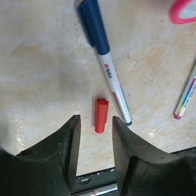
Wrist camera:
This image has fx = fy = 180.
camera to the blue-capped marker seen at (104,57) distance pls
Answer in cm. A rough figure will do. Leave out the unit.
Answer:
14
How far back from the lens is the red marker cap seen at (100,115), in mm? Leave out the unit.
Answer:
178
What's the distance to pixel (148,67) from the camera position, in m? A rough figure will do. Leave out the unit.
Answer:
0.18
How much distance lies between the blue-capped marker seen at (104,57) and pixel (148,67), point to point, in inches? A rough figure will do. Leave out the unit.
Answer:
2
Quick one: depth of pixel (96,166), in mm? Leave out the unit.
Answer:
248
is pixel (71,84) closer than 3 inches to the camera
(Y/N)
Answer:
N
